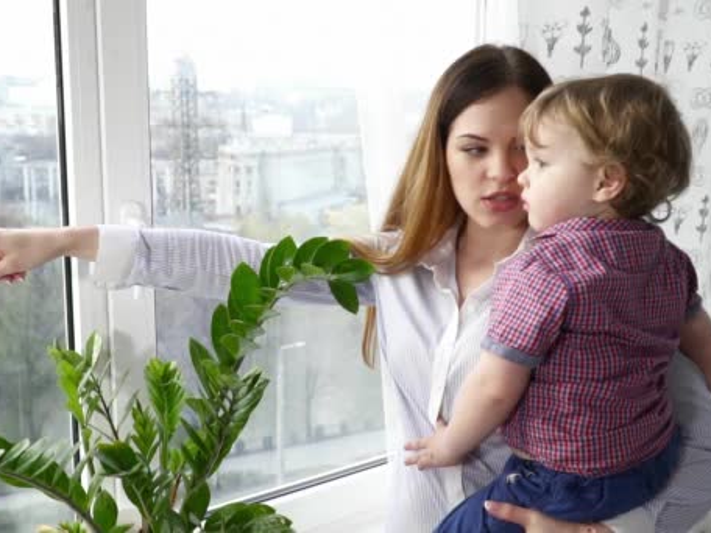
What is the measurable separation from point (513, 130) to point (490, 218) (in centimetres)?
14

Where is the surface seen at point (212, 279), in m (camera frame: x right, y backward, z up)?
(-0.22, -1.33, -0.02)

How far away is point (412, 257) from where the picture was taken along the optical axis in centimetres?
139

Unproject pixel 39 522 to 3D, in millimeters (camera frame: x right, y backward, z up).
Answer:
(-551, -1480, -448)

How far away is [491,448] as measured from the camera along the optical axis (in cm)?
135

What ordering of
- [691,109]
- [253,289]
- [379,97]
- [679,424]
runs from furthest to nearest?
1. [691,109]
2. [379,97]
3. [679,424]
4. [253,289]

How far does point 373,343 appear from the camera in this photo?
159 centimetres

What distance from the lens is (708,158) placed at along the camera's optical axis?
196 cm

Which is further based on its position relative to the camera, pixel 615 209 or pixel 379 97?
pixel 379 97

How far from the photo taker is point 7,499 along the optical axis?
1.43 meters

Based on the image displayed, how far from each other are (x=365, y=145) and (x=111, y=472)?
806 millimetres

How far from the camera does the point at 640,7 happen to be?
6.03ft

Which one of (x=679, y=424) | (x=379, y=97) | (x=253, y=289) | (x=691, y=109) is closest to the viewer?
(x=253, y=289)

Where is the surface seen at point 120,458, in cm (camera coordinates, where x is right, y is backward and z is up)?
(-29, -106, -24)

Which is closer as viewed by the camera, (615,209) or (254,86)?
(615,209)

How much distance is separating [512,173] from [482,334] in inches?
9.8

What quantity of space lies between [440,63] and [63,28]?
724 millimetres

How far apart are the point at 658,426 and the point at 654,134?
1.36 ft

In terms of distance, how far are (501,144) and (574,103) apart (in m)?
0.17

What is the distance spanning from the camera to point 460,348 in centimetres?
132

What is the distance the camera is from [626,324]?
1.15 metres

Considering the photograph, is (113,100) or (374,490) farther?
(374,490)

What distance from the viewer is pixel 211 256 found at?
1329 millimetres
